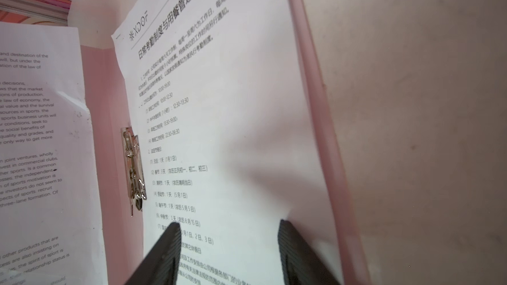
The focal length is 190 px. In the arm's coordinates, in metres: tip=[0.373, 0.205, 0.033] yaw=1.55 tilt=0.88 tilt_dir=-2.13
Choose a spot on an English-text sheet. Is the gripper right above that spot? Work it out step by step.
English-text sheet: at (16, 129)
Spot straight below the gripper: (248, 218)
Error right in the image ≈ -0.201 m
Error up in the image ≈ 0.039 m
Image right, in the arm's axes = (cos(yaw), sin(yaw)) = (cos(1.55), sin(1.55)) = (0.021, 1.000)
Image up, in the arm's axes = (-sin(yaw), cos(yaw)) = (-1.000, 0.021)
Move = error right * image right + error up * image up = -0.201 * (0.021, 1.000) + 0.039 * (-1.000, 0.021) = (-0.043, -0.200) m
Goal = tip + move = (0.373, 0.205) + (-0.043, -0.200) = (0.330, 0.005) m
Length of the move = sqrt((-0.043)^2 + (-0.200)^2) = 0.205 m
Lined up (within 0.02 m)? 0.205 >= 0.02, so no
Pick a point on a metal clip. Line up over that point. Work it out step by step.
Metal clip: at (134, 165)
Spot straight below the gripper: (248, 218)
Error right in the image ≈ -0.171 m
Error up in the image ≈ -0.006 m (measured parallel to the ground, though from here the point appears above the landing spot)
Image right, in the arm's axes = (cos(yaw), sin(yaw)) = (cos(1.55), sin(1.55)) = (0.021, 1.000)
Image up, in the arm's axes = (-sin(yaw), cos(yaw)) = (-1.000, 0.021)
Move = error right * image right + error up * image up = -0.171 * (0.021, 1.000) + (-0.006) * (-1.000, 0.021) = (0.002, -0.171) m
Goal = tip + move = (0.373, 0.205) + (0.002, -0.171) = (0.375, 0.034) m
Length of the move = sqrt(0.002^2 + (-0.171)^2) = 0.171 m
Lined up before moving (within 0.02 m)? 0.171 >= 0.02, so no
